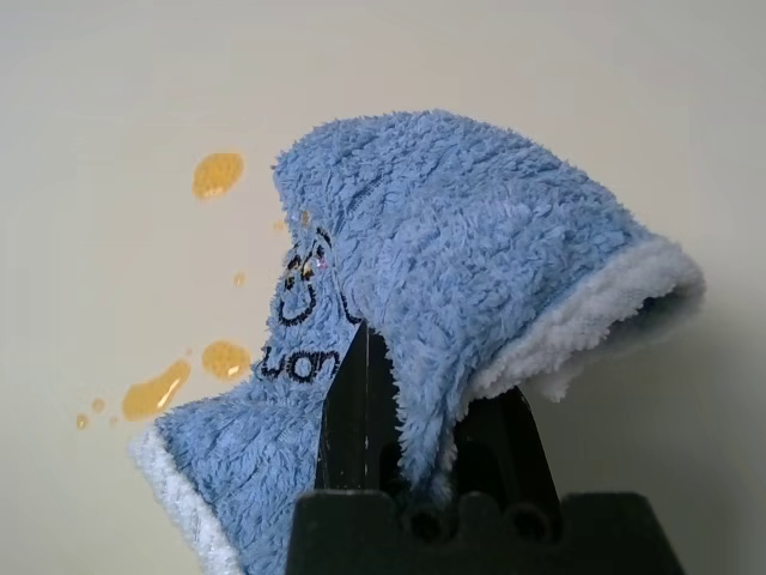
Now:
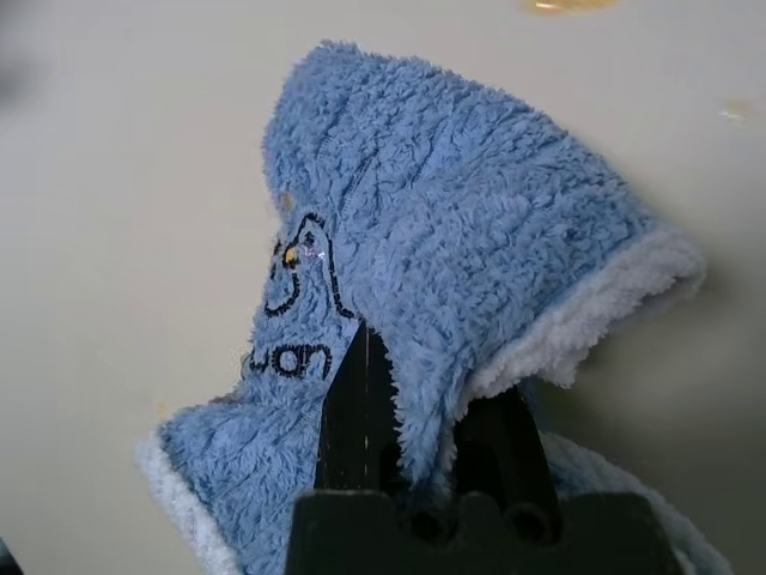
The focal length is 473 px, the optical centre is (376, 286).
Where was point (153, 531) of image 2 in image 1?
[24, 545]
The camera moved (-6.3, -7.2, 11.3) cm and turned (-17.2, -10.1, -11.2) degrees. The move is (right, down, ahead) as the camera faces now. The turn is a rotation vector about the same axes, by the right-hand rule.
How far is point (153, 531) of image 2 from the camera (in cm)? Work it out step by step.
In image 1: (24, 545)
Lens distortion: small
Without the rotation = (24, 545) rotated by (17.2, 10.1, 11.2) degrees = (139, 316)
Shift in y = 316 − 531 = -215 px
Pixels from centre = 316 − 286 = 30 px
Depth = (focal length × move down − pixels from centre × move ahead) ÷ shift = (473 × (-7.2) − 30 × 11.3) ÷ (-215) = (-3405.6 − 339) ÷ (-215) = -3744.6 ÷ (-215) = 17.4 cm
